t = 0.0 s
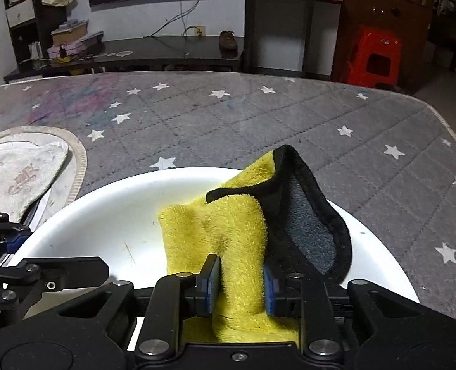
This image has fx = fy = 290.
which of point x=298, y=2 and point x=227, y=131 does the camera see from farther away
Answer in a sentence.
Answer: Point x=298, y=2 sits farther back.
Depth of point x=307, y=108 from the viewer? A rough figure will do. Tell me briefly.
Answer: Roughly 0.34 meters from the viewpoint.
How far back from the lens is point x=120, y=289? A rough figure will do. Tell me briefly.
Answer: Approximately 0.08 meters.
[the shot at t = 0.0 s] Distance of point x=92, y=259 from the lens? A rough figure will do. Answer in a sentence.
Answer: It's roughly 0.15 meters from the lens.
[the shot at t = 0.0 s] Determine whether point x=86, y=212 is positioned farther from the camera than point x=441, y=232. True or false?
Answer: False.
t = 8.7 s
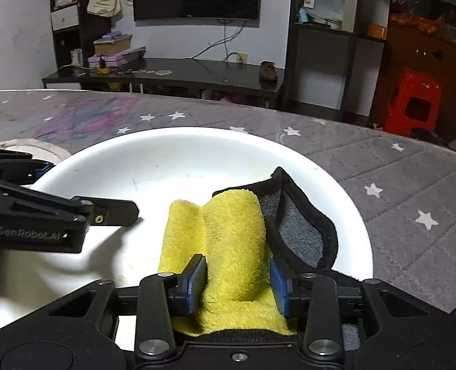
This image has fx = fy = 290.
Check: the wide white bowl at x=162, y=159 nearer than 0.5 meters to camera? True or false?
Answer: True.
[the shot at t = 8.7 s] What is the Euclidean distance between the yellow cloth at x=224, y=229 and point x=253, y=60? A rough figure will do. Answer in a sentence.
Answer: I'd say 2.24 meters.
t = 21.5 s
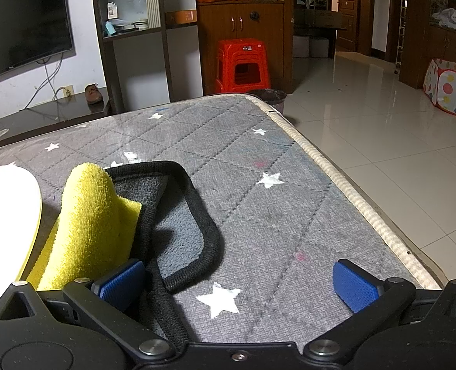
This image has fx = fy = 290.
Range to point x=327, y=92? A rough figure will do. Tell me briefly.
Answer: Looks like 2.53 meters.
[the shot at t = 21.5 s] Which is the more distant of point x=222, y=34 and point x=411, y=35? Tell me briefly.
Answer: Point x=411, y=35, by depth.
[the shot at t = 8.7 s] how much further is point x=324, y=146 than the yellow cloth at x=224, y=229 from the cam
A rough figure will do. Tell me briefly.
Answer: Just about 0.18 meters.
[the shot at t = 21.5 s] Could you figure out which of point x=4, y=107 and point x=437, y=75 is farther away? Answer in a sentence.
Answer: Point x=437, y=75 is the farther one.
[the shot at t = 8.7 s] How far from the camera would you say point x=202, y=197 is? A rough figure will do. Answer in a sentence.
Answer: It's about 0.24 meters away.
